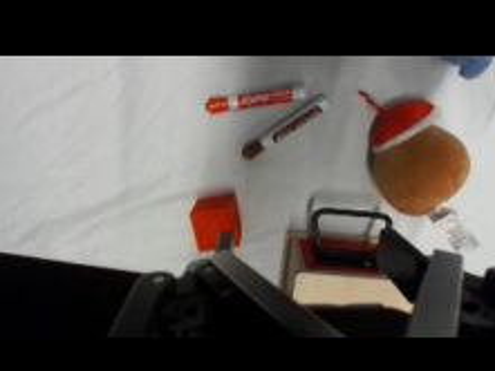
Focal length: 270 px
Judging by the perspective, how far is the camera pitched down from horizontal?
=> 73°
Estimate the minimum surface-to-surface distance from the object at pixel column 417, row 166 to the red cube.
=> 176 mm
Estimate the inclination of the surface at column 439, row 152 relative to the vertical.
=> 59°
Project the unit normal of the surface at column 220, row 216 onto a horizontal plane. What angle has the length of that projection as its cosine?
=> 85°
